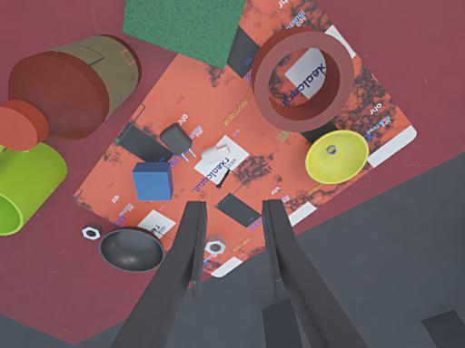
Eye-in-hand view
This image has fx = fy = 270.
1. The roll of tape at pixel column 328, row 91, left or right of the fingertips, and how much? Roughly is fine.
right: 11 cm
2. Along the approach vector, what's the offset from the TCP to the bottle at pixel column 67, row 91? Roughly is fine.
around 11 cm
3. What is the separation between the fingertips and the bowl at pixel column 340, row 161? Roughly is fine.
around 32 cm
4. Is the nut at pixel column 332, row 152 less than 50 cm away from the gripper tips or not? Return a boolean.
true
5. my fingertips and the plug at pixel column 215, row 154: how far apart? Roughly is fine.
around 26 cm
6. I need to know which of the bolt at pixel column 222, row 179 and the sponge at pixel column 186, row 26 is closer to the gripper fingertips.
the sponge
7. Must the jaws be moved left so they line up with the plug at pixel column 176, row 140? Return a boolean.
true
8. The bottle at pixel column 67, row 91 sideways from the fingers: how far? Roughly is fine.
left: 12 cm
